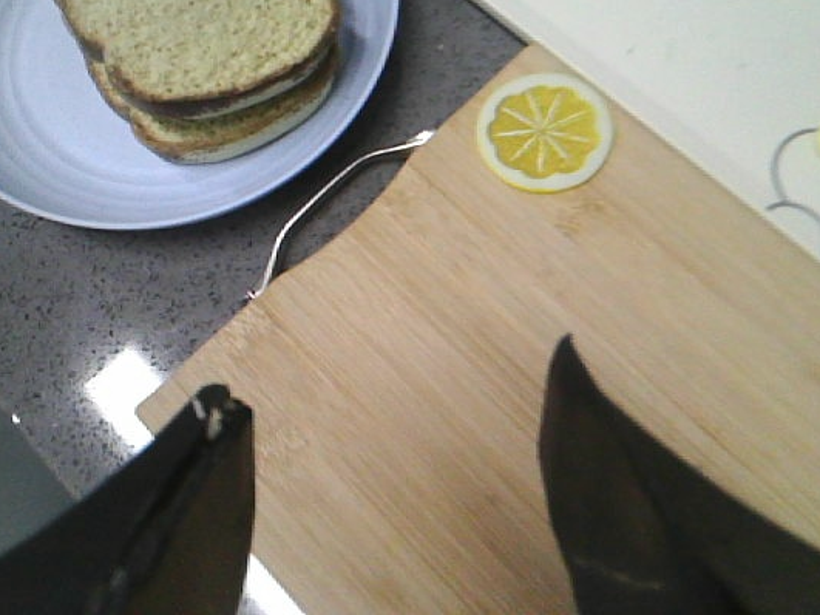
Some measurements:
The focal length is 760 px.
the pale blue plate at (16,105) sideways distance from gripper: Left 17.9 centimetres
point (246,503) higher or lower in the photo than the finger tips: Lower
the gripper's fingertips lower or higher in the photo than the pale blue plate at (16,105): Lower
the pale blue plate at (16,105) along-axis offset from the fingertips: 26.7 centimetres
